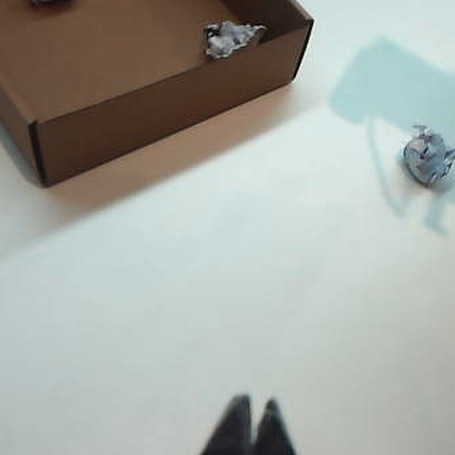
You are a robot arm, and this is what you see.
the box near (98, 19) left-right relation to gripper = Left.
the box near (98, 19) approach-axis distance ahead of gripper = 16 inches.
